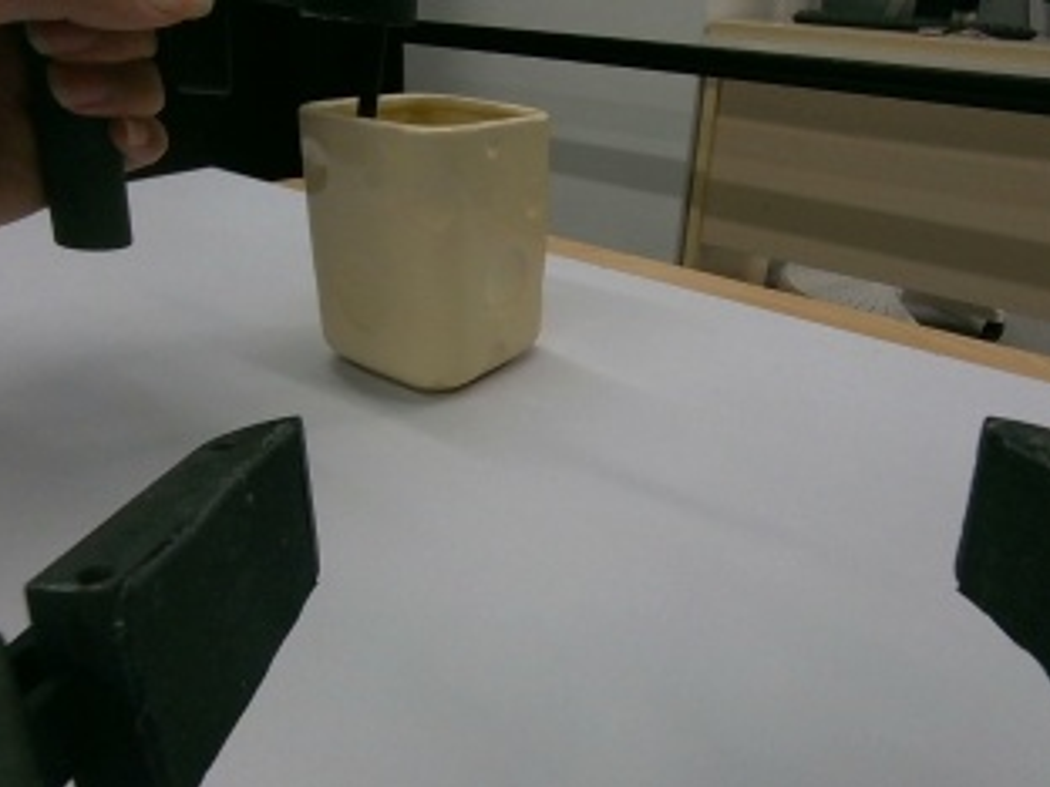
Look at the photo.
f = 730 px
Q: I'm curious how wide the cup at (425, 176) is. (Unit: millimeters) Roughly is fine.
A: 95
